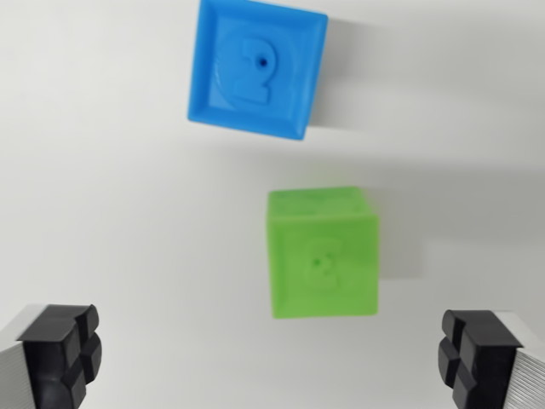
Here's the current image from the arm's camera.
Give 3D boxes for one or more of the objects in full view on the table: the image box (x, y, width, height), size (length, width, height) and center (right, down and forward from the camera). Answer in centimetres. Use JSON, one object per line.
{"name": "green cube block", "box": [267, 187, 112, 131], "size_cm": [5.5, 5.3, 5.3], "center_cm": [2.6, 2.3, 23.6]}

